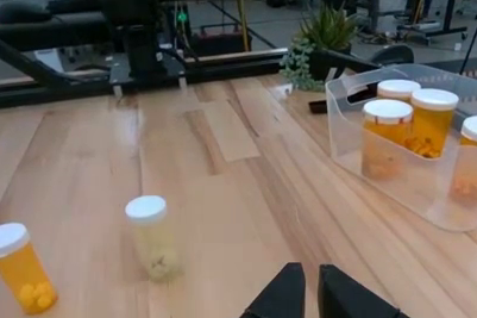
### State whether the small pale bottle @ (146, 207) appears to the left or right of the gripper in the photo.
left

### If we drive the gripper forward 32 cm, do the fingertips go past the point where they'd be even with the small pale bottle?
Yes

